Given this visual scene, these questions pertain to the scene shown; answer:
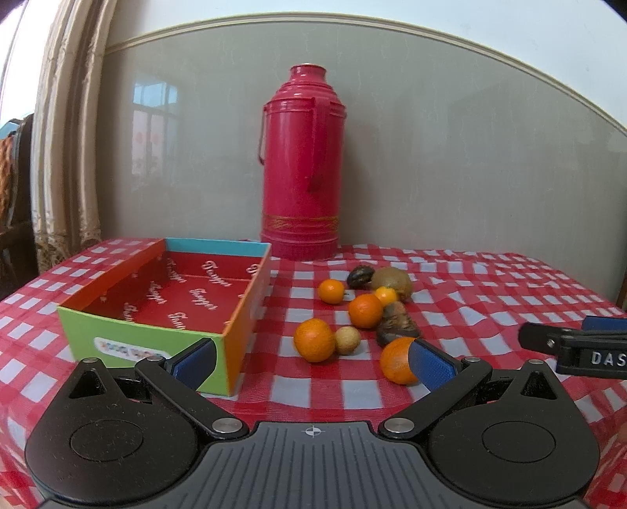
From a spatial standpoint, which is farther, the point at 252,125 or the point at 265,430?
the point at 252,125

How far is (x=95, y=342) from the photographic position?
18.6cm

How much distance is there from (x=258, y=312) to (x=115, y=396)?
0.872 feet

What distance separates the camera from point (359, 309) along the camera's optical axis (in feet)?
0.992

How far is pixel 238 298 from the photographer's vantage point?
35.9 cm

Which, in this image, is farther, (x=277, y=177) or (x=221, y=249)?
(x=277, y=177)

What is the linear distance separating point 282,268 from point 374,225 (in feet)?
0.892

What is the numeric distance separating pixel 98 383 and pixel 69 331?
183 millimetres

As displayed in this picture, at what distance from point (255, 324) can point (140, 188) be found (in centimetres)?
54.5

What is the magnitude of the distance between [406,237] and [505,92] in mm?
492

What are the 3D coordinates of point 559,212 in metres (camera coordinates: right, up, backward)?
(0.724, 0.172, -0.625)

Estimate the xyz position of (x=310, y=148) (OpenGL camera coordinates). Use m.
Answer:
(-0.005, 0.196, -0.442)

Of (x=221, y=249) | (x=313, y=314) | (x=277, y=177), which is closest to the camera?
(x=313, y=314)

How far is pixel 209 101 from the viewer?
21.83 inches

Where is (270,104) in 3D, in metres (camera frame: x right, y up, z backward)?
(-0.075, 0.291, -0.452)

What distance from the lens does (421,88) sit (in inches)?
21.41

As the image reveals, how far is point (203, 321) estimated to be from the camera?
0.300 m

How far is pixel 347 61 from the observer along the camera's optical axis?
1.731 ft

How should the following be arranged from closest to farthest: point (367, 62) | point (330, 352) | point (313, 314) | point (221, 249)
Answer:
point (330, 352) < point (313, 314) < point (221, 249) < point (367, 62)

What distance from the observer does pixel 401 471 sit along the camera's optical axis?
4.5cm

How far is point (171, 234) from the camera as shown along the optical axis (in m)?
0.653

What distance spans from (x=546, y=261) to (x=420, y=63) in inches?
25.79

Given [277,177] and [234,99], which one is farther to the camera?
[234,99]
